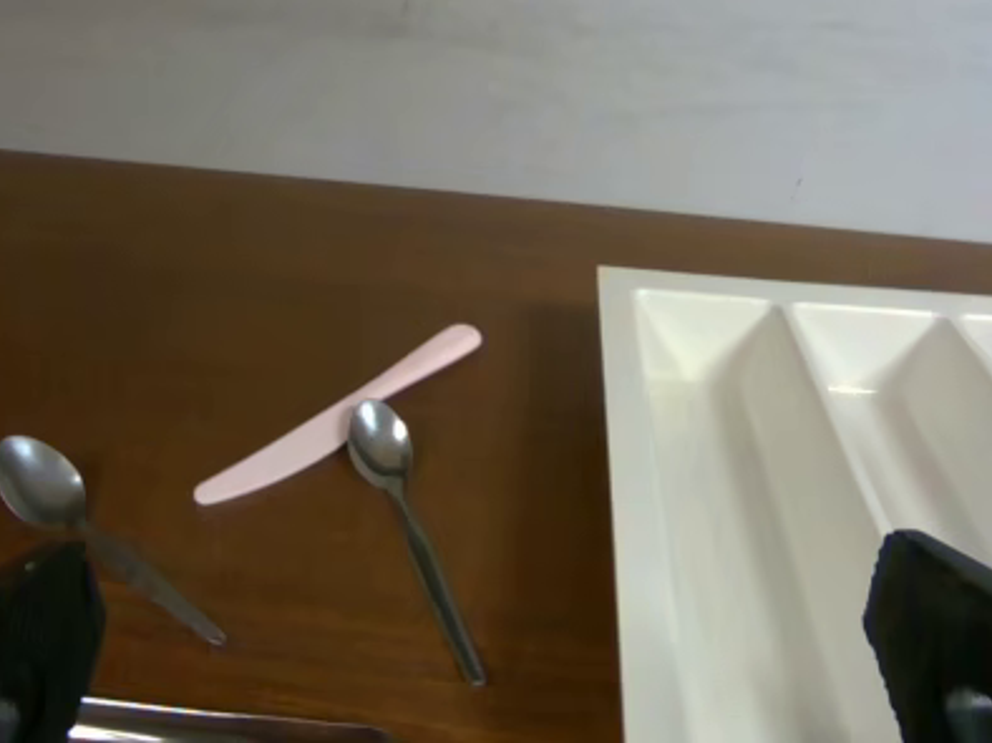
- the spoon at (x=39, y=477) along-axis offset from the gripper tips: 18.4cm
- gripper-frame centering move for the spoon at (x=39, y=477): Left: 17.8cm; down: 13.4cm
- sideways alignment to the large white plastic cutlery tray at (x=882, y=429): Right: 19.2cm
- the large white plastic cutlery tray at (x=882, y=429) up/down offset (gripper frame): Down: 16.5cm
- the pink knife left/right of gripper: Left
